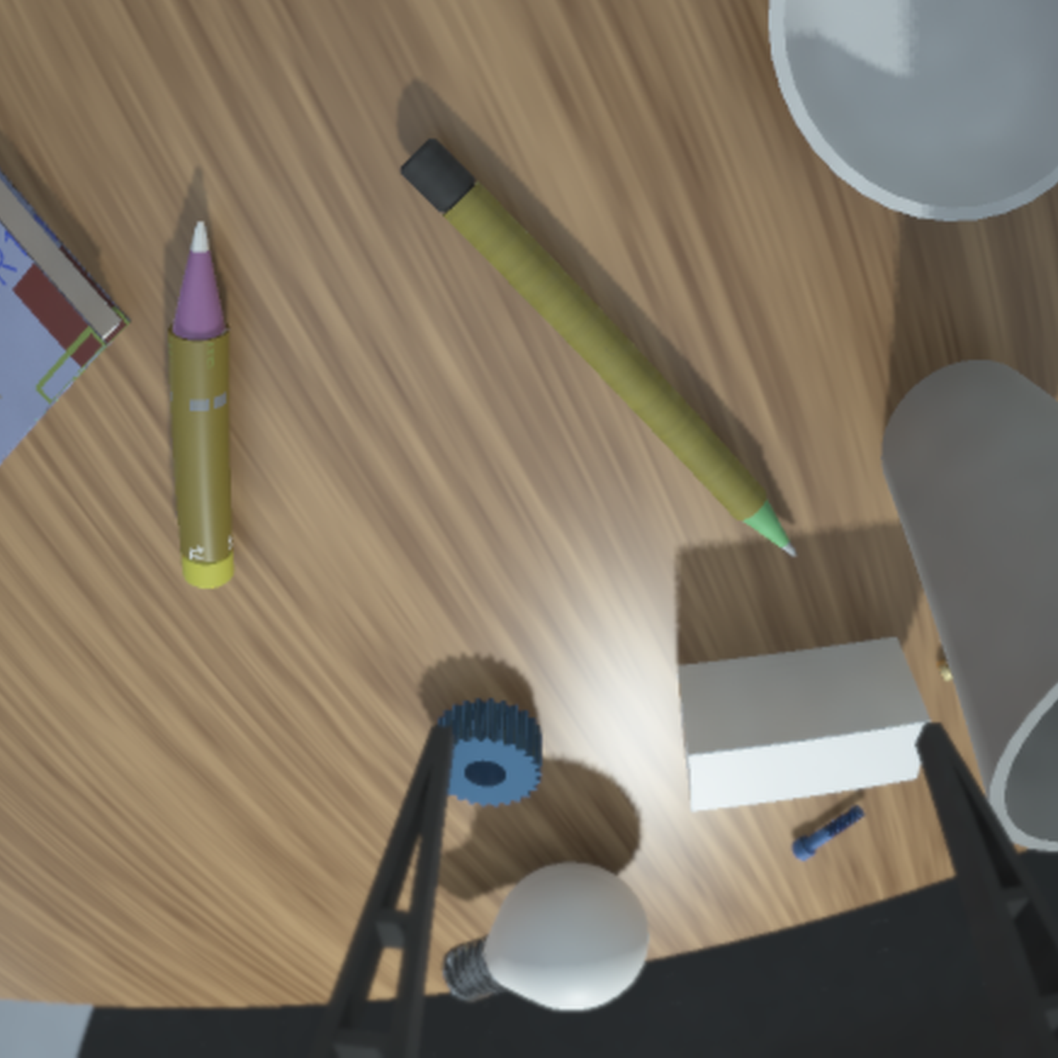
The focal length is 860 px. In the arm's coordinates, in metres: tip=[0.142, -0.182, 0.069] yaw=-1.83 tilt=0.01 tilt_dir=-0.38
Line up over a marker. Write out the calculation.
Marker: pixel (589, 334)
Spot straight below the gripper: (639, 369)
Error right in the image ≈ -0.012 m
Error up in the image ≈ 0.008 m
Image right, in the arm's axes = (cos(yaw), sin(yaw)) = (cos(-1.83), sin(-1.83)) = (-0.256, -0.967)
Image up, in the arm's axes = (-sin(yaw), cos(yaw)) = (0.967, -0.256)
Move = error right · image right + error up · image up = -0.012 · (-0.256, -0.967) + 0.008 · (0.967, -0.256) = (0.011, 0.010) m
Target = tip + move = (0.142, -0.182) + (0.011, 0.010) = (0.153, -0.172) m
Distance to move = √(0.011² + 0.010²) = 0.015 m
Lined up before moving (within 0.02 m)? 0.015 < 0.02, so yes
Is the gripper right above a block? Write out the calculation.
Block: pixel (798, 723)
Spot straight below the gripper: (639, 369)
Error right in the image ≈ 0.052 m
Error up in the image ≈ -0.098 m
Image right, in the arm's axes = (cos(yaw), sin(yaw)) = (cos(-1.83), sin(-1.83)) = (-0.256, -0.967)
Image up, in the arm's axes = (-sin(yaw), cos(yaw)) = (0.967, -0.256)
Move = error right · image right + error up · image up = 0.052 · (-0.256, -0.967) + (-0.098) · (0.967, -0.256) = (-0.108, -0.025) m
Target = tip + move = (0.142, -0.182) + (-0.108, -0.025) = (0.034, -0.207) m
Distance to move = √((-0.108)² + (-0.025)²) = 0.111 m
Lined up (within 0.02 m)? 0.111 ≥ 0.02, so no
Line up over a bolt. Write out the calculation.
Bolt: pixel (825, 833)
Spot straight below the gripper: (639, 369)
Error right in the image ≈ 0.087 m
Error up in the image ≈ -0.190 m
Image right, in the arm's axes = (cos(yaw), sin(yaw)) = (cos(-1.83), sin(-1.83)) = (-0.256, -0.967)
Image up, in the arm's axes = (-sin(yaw), cos(yaw)) = (0.967, -0.256)
Move = error right · image right + error up · image up = 0.087 · (-0.256, -0.967) + (-0.190) · (0.967, -0.256) = (-0.206, -0.035) m
Target = tip + move = (0.142, -0.182) + (-0.206, -0.035) = (-0.064, -0.217) m
Distance to move = √((-0.206)² + (-0.035)²) = 0.209 m
Lined up before moving (within 0.02 m)? 0.209 ≥ 0.02, so no
